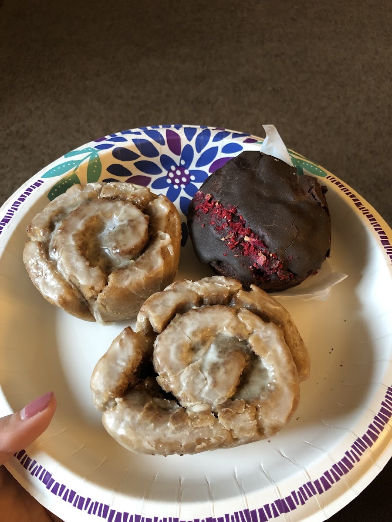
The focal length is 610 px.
### Looking at the picture, what's the actual width of the glazed cinnamon roll located at (x=201, y=370)? Roughly is fine. Say it as you would aloud.
Ten centimetres.

### Camera distance of the glazed cinnamon roll located at (x=201, y=370)? Roughly is fine. Say it as you would aloud.
Twenty-seven centimetres.

### Please estimate how far the glazed cinnamon roll located at (x=201, y=370) lies from the parchment paper wrapper located at (x=326, y=271). Roughly is fine. Say it as you would aloud.
Twelve centimetres.

